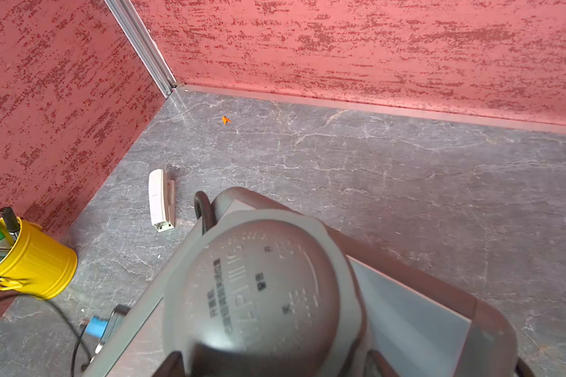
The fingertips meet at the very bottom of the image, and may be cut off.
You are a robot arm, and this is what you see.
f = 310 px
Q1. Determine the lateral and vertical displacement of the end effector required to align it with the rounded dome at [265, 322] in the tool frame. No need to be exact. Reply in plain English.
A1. Needs 0 centimeters to the left and 2 centimeters up to point at the rounded dome at [265, 322].

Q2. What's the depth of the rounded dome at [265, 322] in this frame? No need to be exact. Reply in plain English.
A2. It's roughly 9 centimeters from the lens.

